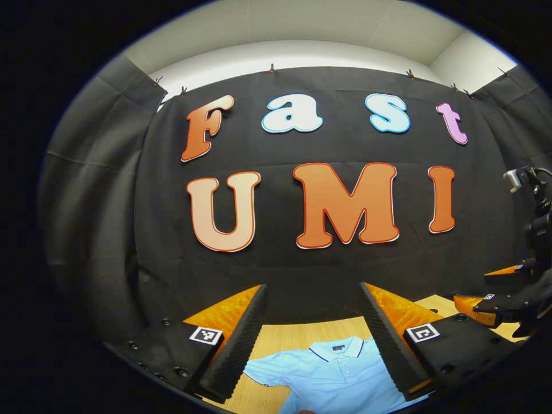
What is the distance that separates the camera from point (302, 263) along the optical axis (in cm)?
61.6

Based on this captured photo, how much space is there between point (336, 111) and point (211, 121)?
1.799 ft

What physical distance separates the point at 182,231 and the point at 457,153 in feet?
4.288

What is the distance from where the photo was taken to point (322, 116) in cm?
62.8

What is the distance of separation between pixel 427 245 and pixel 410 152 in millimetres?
433

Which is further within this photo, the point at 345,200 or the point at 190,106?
the point at 190,106

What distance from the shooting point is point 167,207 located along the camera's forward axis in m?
0.742

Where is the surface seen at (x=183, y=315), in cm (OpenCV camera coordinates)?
(-51.7, 61.2, 70.3)

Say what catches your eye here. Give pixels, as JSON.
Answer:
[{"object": "shirt", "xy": [329, 374]}]

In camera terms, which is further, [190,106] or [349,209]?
[190,106]

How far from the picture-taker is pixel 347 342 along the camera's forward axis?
0.394 m

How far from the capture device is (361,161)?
0.592m

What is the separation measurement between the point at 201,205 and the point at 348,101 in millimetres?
774

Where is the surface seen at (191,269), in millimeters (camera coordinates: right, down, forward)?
(-382, 298, 703)

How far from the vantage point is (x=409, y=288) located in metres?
0.532

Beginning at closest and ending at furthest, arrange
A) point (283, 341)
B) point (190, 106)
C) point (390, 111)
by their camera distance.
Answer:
1. point (283, 341)
2. point (390, 111)
3. point (190, 106)

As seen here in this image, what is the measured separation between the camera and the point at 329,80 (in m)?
0.630

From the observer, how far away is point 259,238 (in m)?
0.647
